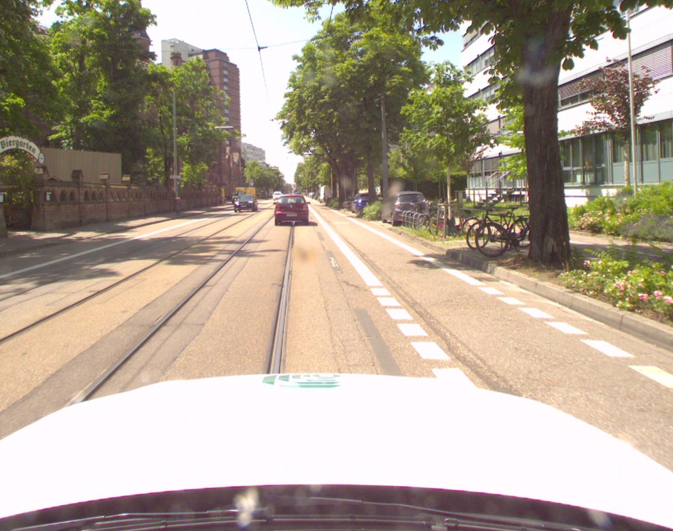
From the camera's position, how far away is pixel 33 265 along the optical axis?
37.4ft

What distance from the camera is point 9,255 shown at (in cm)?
1378

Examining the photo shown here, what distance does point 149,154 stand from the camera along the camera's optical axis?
41342 mm

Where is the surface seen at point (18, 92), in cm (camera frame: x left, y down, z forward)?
(1750, -925, 2393)

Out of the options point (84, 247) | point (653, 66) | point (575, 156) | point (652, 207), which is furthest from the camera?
point (575, 156)

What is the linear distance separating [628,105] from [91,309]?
60.2 ft

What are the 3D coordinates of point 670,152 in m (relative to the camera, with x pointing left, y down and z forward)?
(-13.55, -4.68, 20.62)

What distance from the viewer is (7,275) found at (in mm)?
10044

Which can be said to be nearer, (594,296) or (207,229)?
(594,296)

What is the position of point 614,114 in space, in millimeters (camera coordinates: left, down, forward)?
(-9911, -5421, 17716)

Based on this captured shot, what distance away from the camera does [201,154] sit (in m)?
48.8

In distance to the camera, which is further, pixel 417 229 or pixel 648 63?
pixel 648 63

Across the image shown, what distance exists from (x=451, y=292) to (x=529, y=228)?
112 inches

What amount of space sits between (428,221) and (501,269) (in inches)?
331

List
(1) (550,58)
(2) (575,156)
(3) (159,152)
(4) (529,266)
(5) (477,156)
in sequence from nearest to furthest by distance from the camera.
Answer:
(1) (550,58)
(4) (529,266)
(2) (575,156)
(5) (477,156)
(3) (159,152)

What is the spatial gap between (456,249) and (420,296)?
5.02m

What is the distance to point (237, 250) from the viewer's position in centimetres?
1341

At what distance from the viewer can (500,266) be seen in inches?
373

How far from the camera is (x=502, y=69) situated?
9.80 meters

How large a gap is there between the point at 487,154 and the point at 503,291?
107 ft

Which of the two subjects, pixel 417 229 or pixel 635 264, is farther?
pixel 417 229

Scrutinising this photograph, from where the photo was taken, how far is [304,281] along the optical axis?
27.9 ft

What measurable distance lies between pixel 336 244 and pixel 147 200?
81.9 ft
